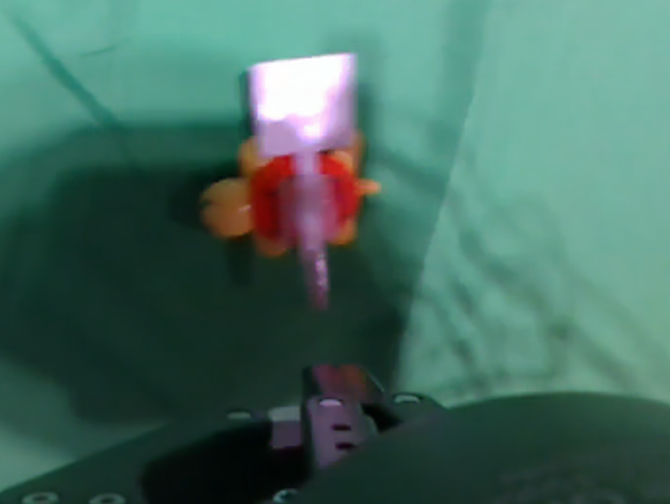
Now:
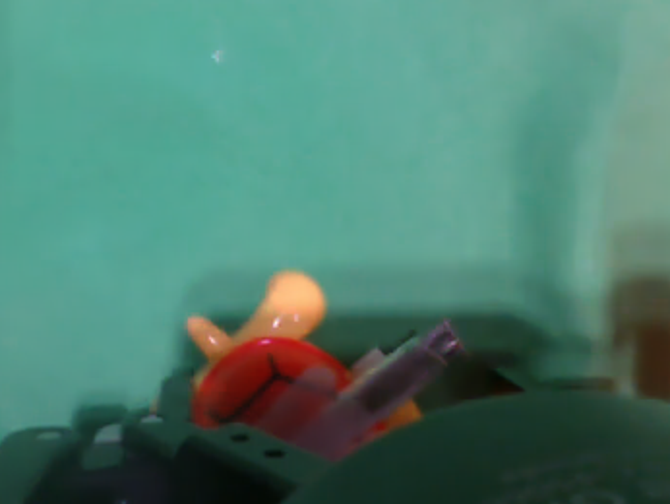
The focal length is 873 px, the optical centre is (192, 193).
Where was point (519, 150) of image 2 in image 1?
[447, 16]
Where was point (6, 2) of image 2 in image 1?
out of view
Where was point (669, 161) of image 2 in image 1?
[527, 33]
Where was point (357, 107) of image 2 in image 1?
out of view
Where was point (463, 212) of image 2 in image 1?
[409, 49]
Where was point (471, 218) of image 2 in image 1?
[413, 53]
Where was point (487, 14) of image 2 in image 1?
out of view
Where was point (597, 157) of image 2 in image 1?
[488, 26]
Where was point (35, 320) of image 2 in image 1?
[155, 84]
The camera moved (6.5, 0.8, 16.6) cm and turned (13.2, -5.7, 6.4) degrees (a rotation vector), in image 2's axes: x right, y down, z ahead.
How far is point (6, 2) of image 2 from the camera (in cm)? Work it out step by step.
Same point in image 1: out of view, so can't triangulate
Depth by eye ≈ 23.8 cm
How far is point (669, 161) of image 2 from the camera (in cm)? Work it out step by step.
Same point in image 1: (527, 33)
Lens distortion: small
Without the rotation = (527, 33) rotated by (-13.2, 5.7, -6.4) degrees = (613, 191)
Parallax in x = 613 - 669 = -56 px
Pixels from centre = 613 - 192 = 421 px
Depth = (focal length × move right - pixels from centre × move ahead) / parallax = (873 × 6.5 - 421 × 16.6) / (-56) = (5674.5 - 6988.6) / (-56) = -1314.1 / (-56) = 23.5 cm
